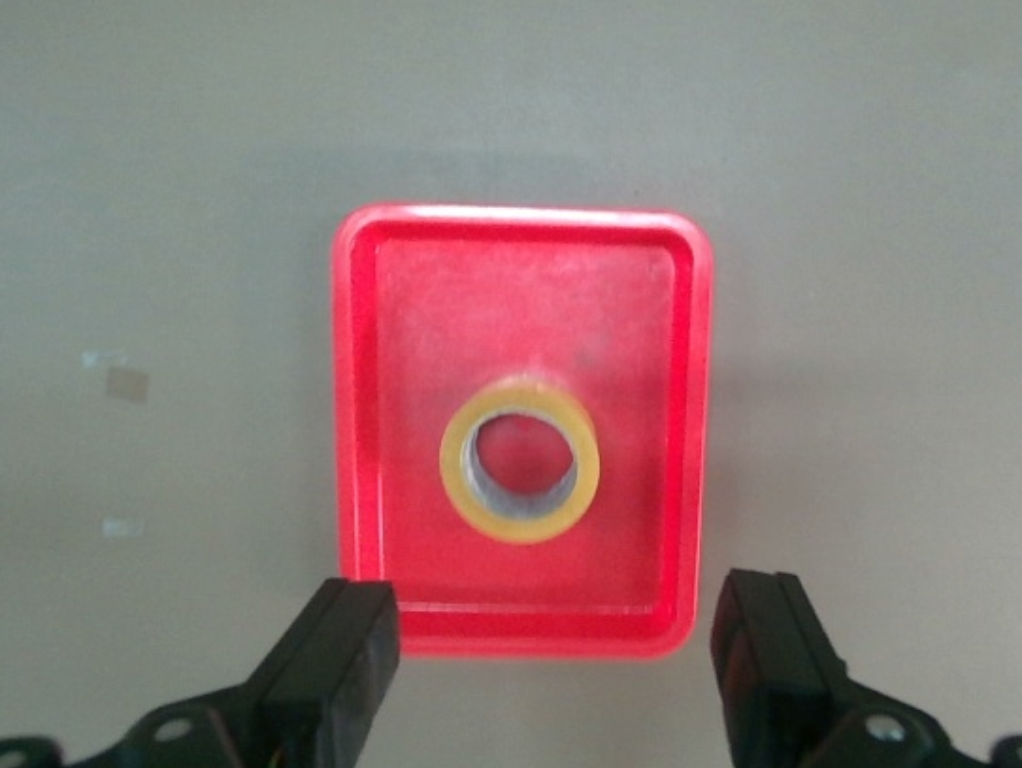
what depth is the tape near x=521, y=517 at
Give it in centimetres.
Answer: 51.6
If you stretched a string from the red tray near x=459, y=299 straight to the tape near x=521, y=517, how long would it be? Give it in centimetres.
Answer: 16.5
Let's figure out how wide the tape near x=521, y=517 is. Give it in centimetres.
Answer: 11.0
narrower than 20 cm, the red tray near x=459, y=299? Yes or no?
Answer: No
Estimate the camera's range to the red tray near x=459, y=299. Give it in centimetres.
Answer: 53.7
